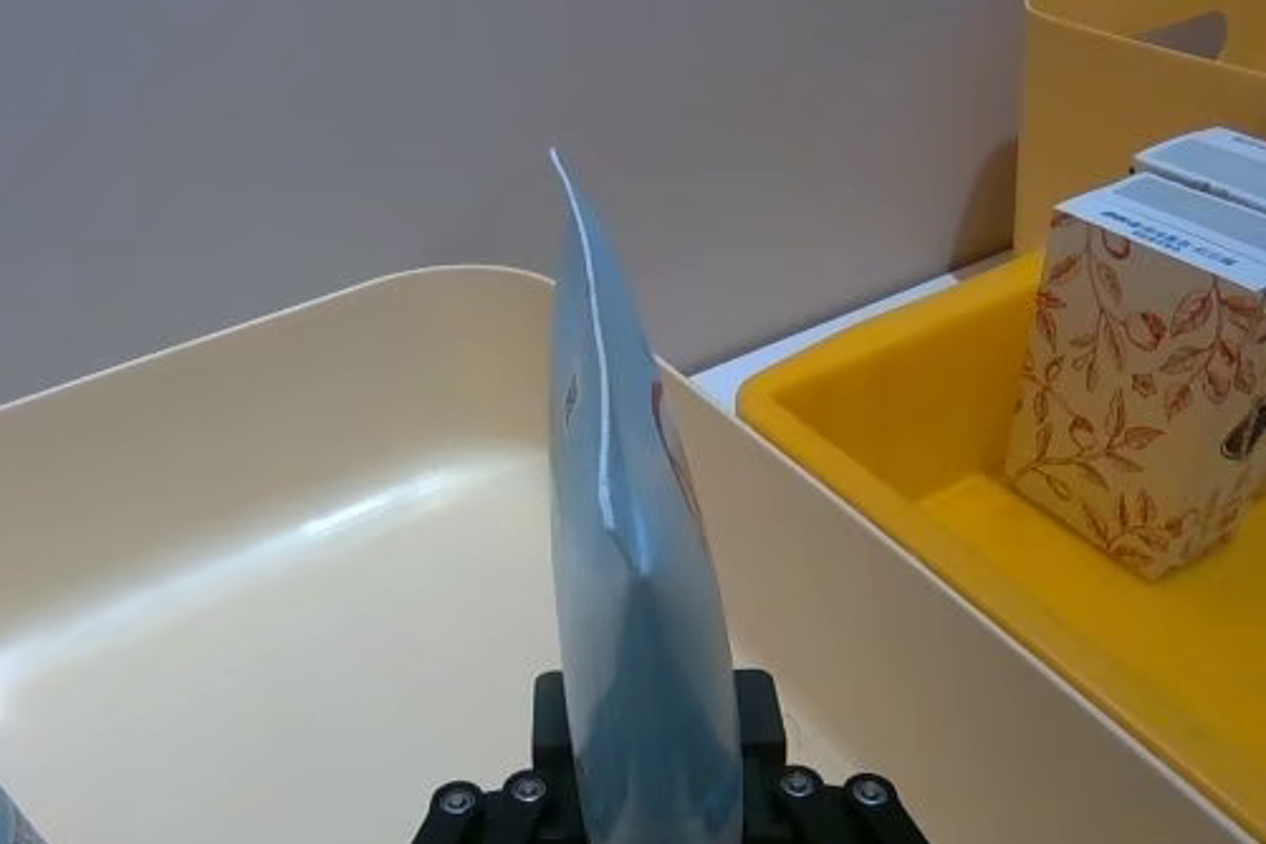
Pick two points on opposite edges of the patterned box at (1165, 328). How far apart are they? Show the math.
Real size ≈ 10.3 cm
Endpoints: (1087, 537), (1214, 199)
Size in the image = √((1214 − 1087)² + (537 − 199)²) = 361 px
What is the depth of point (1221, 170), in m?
0.27
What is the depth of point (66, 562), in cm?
32.3
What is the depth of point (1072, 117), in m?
0.36
